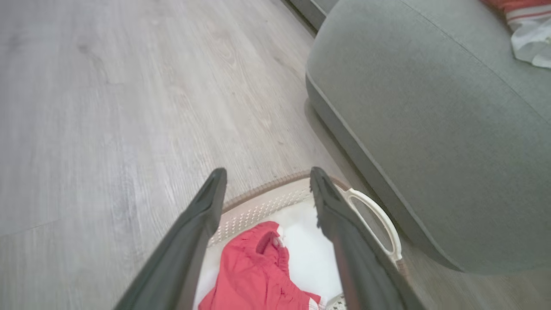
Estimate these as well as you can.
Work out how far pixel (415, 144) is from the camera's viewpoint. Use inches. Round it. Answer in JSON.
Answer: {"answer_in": 13}
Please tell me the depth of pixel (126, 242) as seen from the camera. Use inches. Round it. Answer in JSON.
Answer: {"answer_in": 14}
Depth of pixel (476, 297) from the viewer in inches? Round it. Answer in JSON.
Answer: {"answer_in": 17}
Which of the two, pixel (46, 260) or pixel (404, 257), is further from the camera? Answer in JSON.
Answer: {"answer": "pixel (404, 257)"}
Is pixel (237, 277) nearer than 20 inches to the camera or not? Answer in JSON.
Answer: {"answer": true}
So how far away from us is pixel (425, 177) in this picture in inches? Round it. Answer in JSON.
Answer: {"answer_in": 13}
